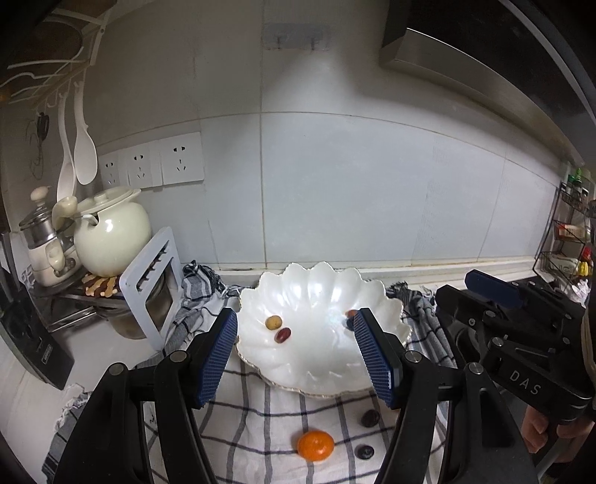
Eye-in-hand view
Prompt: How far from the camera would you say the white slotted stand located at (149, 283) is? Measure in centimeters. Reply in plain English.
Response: The white slotted stand located at (149, 283) sits about 30.5 centimeters away.

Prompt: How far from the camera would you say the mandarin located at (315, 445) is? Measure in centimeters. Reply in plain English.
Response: The mandarin located at (315, 445) sits about 19.6 centimeters away.

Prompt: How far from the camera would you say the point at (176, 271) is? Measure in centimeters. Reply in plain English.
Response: The point at (176, 271) sits about 42.1 centimeters away.

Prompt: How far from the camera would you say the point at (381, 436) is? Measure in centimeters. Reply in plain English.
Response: The point at (381, 436) sits about 22.1 centimeters away.

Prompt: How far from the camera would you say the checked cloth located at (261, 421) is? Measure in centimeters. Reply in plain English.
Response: The checked cloth located at (261, 421) sits about 24.8 centimeters away.

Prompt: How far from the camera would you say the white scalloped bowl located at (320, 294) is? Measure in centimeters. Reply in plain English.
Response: The white scalloped bowl located at (320, 294) sits about 45.1 centimeters away.

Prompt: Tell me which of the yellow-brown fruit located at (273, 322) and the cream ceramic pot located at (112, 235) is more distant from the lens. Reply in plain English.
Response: The yellow-brown fruit is the farther one.

